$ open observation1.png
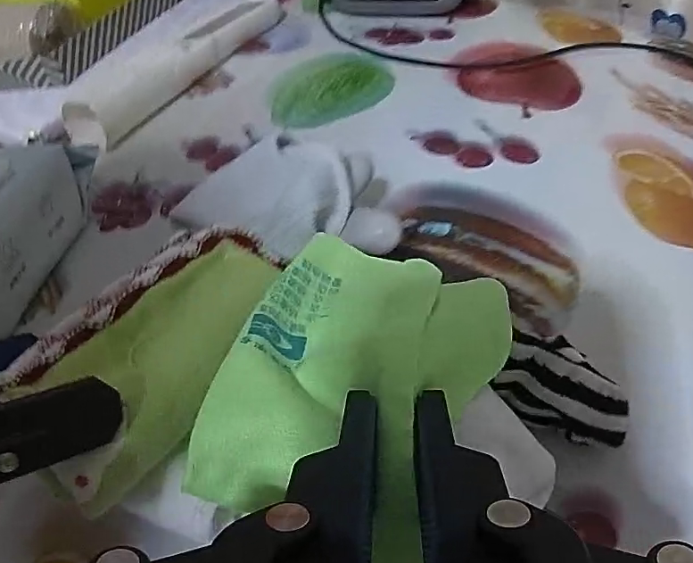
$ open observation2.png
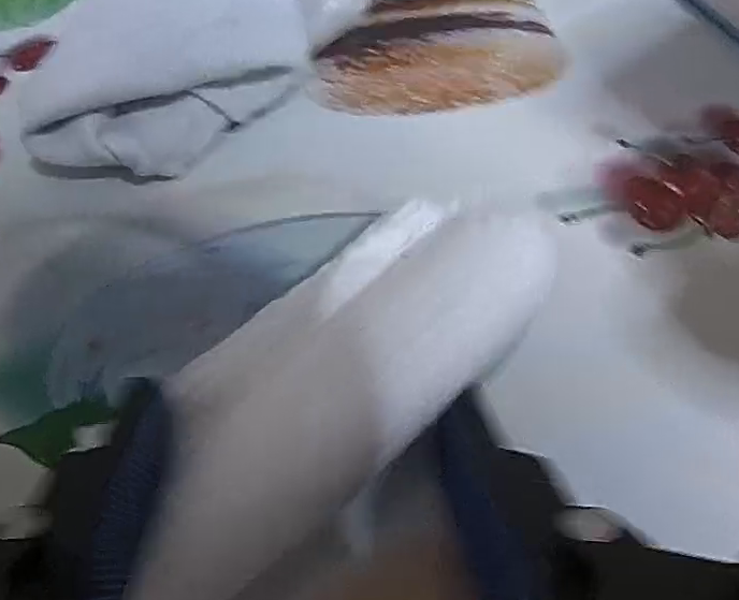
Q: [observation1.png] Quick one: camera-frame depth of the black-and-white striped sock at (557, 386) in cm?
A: 16.4 centimeters
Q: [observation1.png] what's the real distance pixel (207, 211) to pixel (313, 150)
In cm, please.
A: 5.2 centimeters
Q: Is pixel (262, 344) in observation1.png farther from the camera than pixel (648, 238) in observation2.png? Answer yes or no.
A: No
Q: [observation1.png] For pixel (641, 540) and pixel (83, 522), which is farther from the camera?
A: Pixel (83, 522)
